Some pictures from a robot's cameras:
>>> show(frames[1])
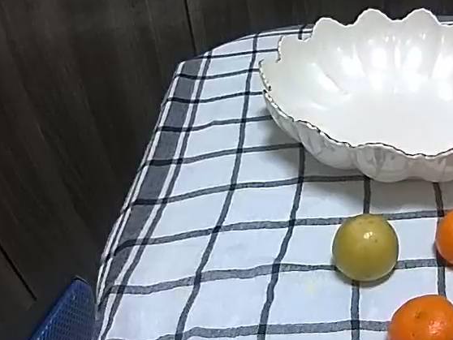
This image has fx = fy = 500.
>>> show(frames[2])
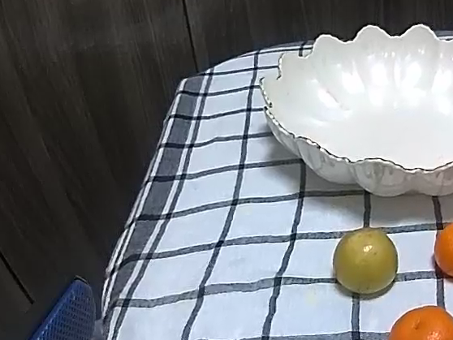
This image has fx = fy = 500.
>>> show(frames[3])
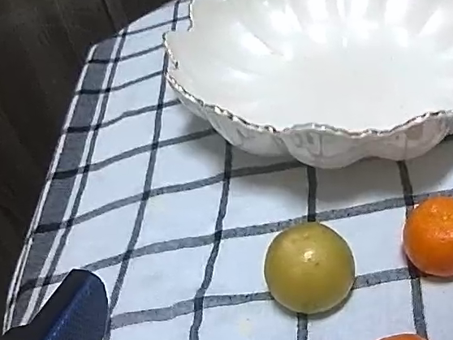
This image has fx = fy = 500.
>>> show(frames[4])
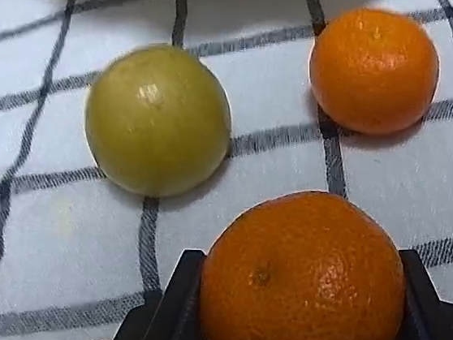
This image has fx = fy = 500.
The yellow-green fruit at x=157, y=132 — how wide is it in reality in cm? 5 cm or so.
